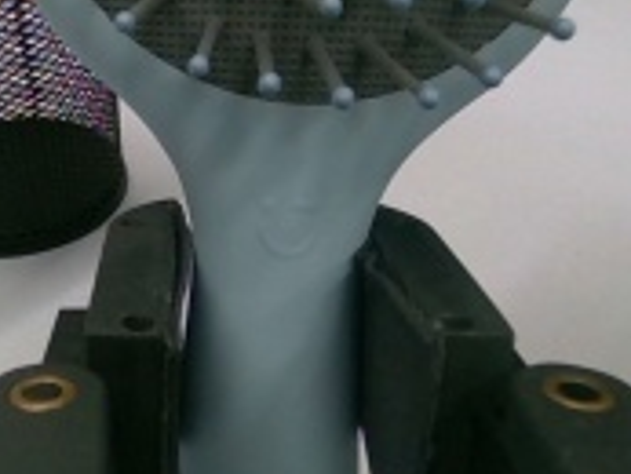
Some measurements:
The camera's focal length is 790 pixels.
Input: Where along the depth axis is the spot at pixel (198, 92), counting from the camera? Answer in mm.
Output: The camera is 80 mm from the spot at pixel (198, 92).
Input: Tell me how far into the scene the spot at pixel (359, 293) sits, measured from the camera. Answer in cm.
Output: Estimated at 9.3 cm.
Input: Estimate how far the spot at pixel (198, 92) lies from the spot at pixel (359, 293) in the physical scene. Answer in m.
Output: Close to 0.030 m.
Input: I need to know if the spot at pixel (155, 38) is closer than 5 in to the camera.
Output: yes
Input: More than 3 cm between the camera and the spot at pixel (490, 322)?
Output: yes
